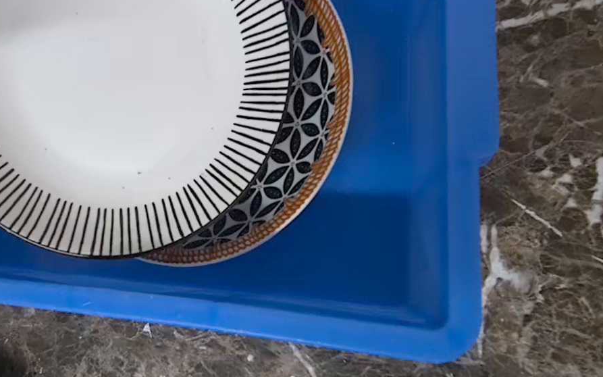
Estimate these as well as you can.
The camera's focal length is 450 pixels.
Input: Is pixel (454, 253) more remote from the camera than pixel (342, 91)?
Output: No
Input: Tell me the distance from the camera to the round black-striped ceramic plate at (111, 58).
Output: 9.8 inches
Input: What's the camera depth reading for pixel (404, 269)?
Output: 11.3 inches
